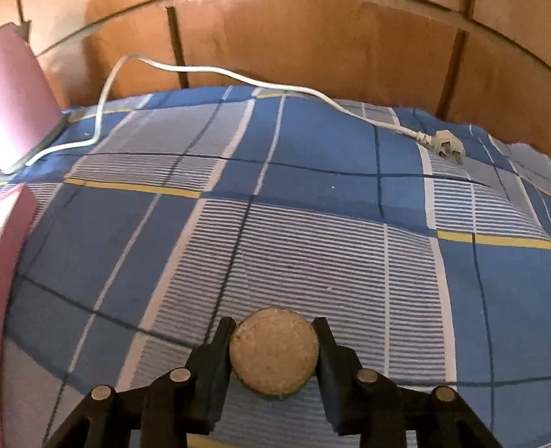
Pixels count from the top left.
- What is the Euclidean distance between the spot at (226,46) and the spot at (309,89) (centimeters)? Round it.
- My estimate is 14 centimeters.
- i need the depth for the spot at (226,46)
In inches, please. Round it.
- It's roughly 12 inches from the lens.
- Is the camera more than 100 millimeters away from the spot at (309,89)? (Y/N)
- Y
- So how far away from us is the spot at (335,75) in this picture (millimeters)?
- The spot at (335,75) sits about 307 millimeters away.
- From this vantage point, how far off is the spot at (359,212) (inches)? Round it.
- 7 inches.
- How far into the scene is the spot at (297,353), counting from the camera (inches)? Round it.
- The spot at (297,353) sits about 3 inches away.
